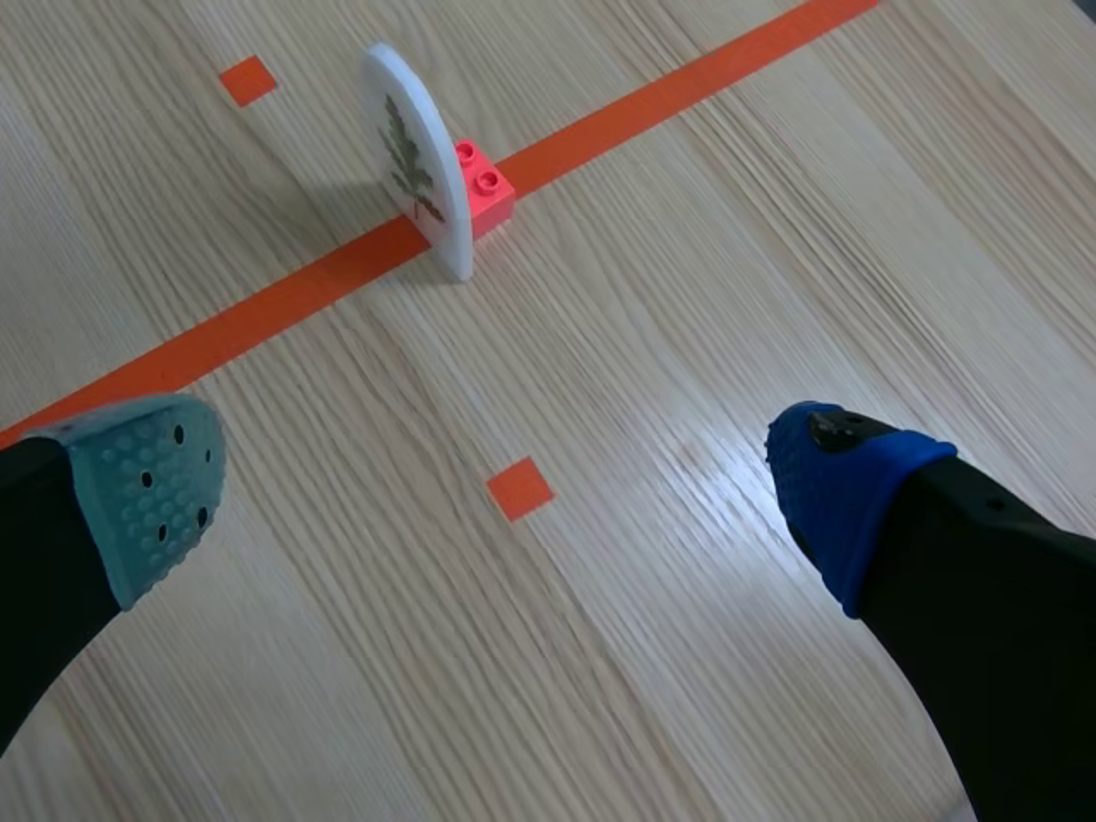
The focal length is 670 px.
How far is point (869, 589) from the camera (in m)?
0.09
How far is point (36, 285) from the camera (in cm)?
26.2
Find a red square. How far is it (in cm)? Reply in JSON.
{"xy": [249, 81], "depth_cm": 29.4}
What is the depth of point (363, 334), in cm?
27.1
